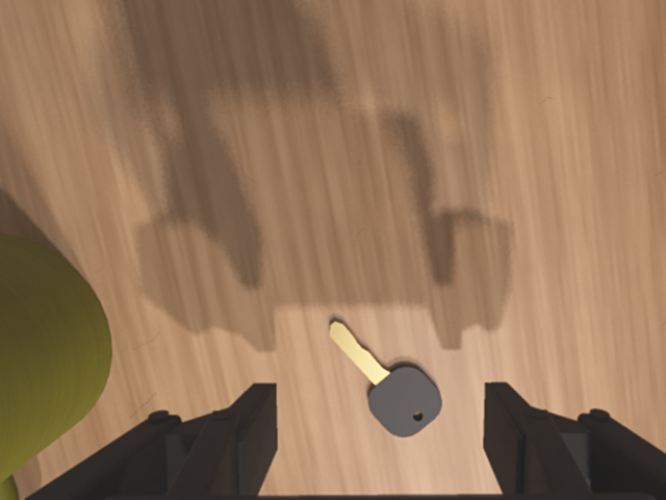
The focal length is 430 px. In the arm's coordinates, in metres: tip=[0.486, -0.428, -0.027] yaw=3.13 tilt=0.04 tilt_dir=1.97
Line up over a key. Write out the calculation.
Key: pixel (392, 388)
Where the gripper would land: (379, 365)
Offset right in the image ≈ 0.005 m
Offset up in the image ≈ -0.009 m
Image right, in the arm's axes = (cos(yaw), sin(yaw)) = (cos(3.13), sin(3.13)) = (-1.000, 0.012)
Image up, in the arm's axes = (-sin(yaw), cos(yaw)) = (-0.012, -1.000)
Move = offset right * image right + offset up * image up = 0.005 * (-1.000, 0.012) + (-0.009) * (-0.012, -1.000) = (-0.005, 0.009) m
Target = tip + move = (0.486, -0.428) + (-0.005, 0.009) = (0.481, -0.419) m
Distance to move = sqrt((-0.005)^2 + 0.009^2) = 0.010 m
Lined up before the move (within 0.02 m)? 0.010 < 0.02, so yes
